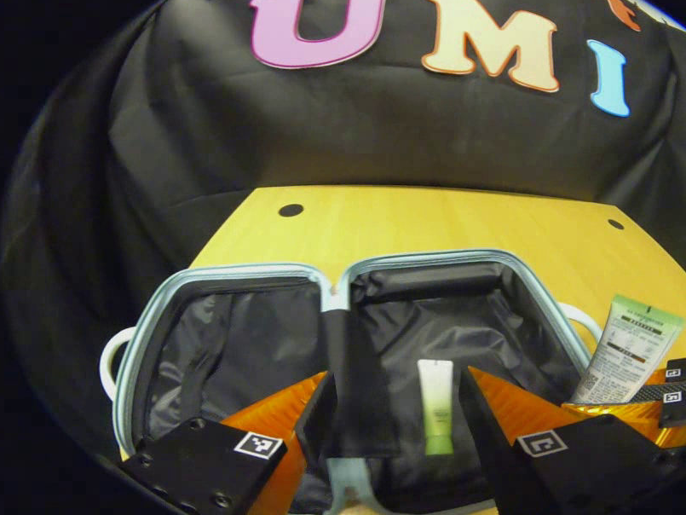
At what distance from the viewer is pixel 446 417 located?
0.639 ft

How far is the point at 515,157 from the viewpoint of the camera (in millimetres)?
503

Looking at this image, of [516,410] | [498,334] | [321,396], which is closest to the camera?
[516,410]

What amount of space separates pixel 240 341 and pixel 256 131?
1.665 ft

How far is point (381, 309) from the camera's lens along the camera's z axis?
12.32 inches

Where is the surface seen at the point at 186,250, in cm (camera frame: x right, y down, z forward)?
(-49.7, -2.7, 75.6)

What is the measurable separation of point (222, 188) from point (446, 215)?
558mm

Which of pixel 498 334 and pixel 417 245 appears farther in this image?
pixel 417 245

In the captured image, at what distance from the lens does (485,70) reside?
371 millimetres

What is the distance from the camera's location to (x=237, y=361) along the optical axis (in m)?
0.241

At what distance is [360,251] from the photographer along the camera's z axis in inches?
17.14

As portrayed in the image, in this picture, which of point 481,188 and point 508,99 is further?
point 481,188

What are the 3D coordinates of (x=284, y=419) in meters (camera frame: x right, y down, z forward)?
(-0.027, 0.071, 0.088)

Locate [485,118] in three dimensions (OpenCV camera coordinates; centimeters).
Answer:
(28.3, -34.3, 45.1)

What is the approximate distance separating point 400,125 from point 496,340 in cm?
48.9

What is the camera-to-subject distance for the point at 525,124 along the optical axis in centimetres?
43.9

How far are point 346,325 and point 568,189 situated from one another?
2.373 feet

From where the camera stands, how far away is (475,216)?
0.497m

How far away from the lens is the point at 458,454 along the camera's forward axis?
0.160 meters

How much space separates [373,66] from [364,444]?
62.3 cm

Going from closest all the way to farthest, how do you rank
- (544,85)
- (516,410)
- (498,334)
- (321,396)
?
(516,410) → (321,396) → (498,334) → (544,85)

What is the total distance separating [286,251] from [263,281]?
0.145 meters

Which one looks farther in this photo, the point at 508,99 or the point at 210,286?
the point at 508,99
